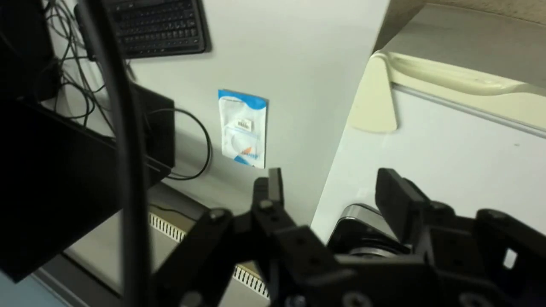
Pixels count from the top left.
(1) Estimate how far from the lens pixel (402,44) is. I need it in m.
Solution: 0.511 meters
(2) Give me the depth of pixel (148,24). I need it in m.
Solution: 0.778 meters
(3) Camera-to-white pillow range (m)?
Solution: The camera can't see the white pillow from here.
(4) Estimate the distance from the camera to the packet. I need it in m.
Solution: 0.802 meters
